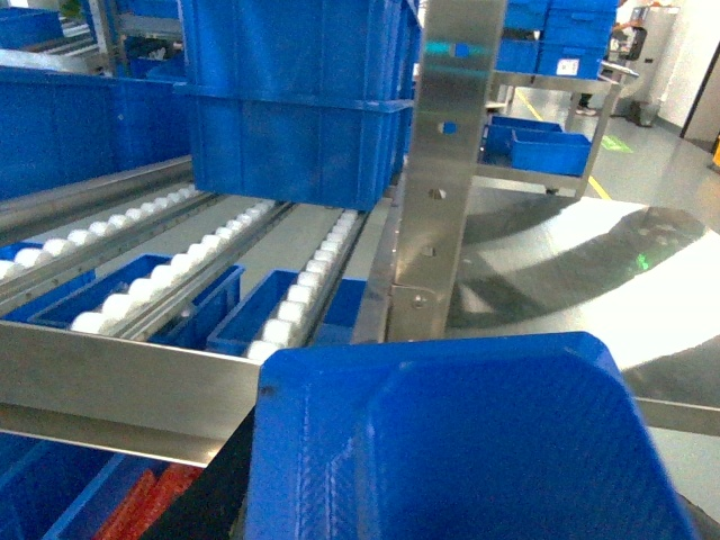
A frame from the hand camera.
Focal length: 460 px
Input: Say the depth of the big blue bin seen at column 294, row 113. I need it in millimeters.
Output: 690 mm
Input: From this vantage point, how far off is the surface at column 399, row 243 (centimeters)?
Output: 36.1 cm
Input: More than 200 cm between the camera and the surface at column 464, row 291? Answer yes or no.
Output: No
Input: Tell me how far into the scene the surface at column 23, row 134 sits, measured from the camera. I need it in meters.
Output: 0.601 m
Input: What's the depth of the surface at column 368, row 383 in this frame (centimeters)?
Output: 7.9 cm
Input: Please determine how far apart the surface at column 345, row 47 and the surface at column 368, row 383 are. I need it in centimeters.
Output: 65.1 cm
